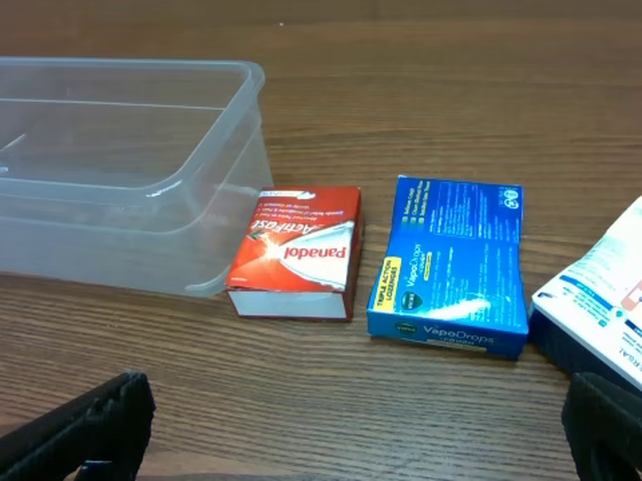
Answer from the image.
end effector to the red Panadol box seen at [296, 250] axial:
16 cm.
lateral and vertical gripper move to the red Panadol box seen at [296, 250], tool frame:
Left by 3 cm, down by 4 cm.
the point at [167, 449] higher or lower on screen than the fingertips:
Lower.
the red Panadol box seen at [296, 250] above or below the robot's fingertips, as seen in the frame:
Above.
